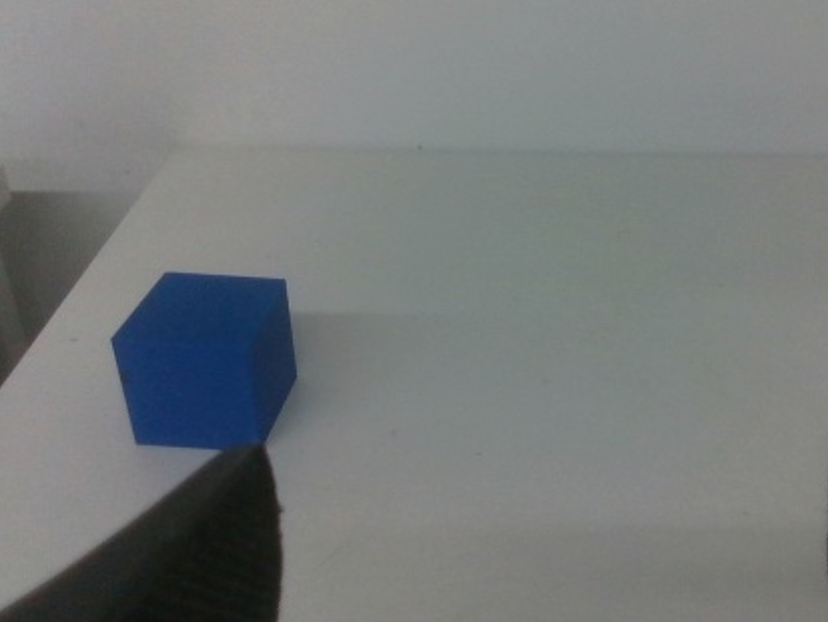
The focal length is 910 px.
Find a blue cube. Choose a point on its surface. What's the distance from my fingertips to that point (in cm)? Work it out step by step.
Where the fingertips would meet: pixel (571, 489), depth: about 11.9 cm
Blue cube: pixel (205, 360), depth: about 34.3 cm
Forward = object depth - fingertip depth = 34.3 - 11.9 = 22.4 cm
Right of the fingertips: about -13.1 cm
Down from the fingertips: about 0.5 cm
Total distance = sqrt(forward^2 + right^2 + down^2) = sqrt(22.4^2 + (-13.1)^2 + 0.5^2) = 26.0 cm
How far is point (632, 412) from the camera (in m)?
0.389
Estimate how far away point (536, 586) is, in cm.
30.6
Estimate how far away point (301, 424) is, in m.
0.381
